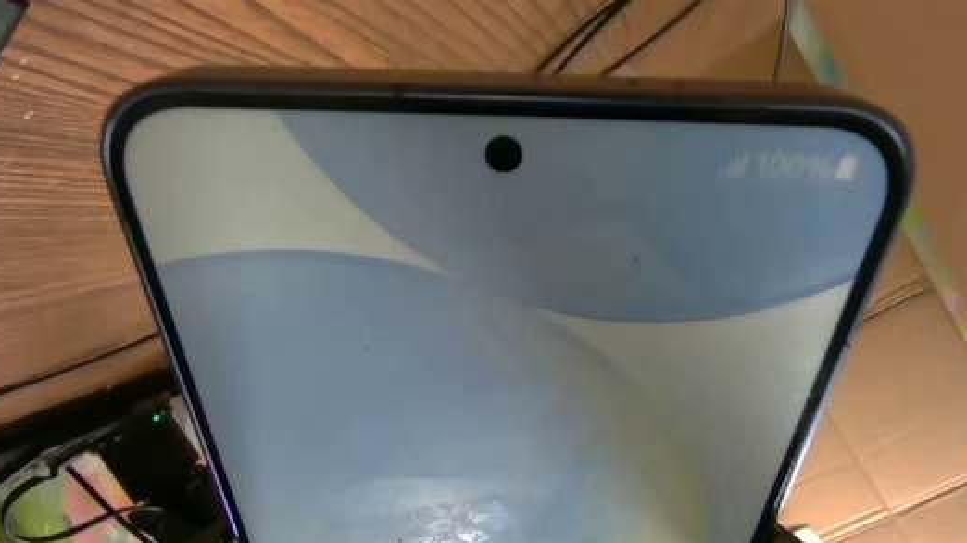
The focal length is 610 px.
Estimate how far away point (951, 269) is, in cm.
84.1
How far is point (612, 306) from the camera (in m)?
0.06
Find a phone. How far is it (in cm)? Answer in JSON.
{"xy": [510, 280], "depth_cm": 6.1}
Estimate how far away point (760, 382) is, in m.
0.07
